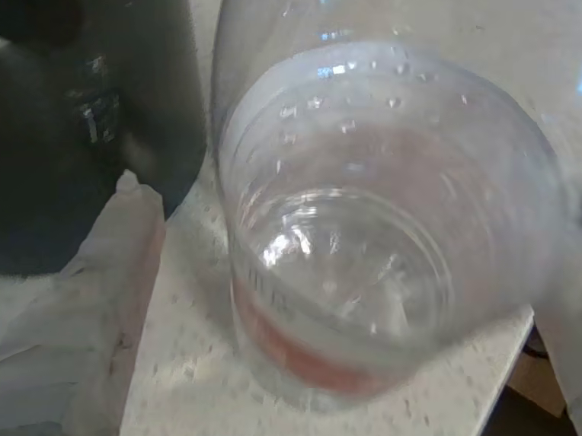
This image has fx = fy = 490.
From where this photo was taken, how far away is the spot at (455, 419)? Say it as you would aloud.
Sixteen centimetres.
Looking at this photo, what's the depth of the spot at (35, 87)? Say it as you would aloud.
Eleven centimetres.
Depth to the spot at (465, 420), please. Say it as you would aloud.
Sixteen centimetres.
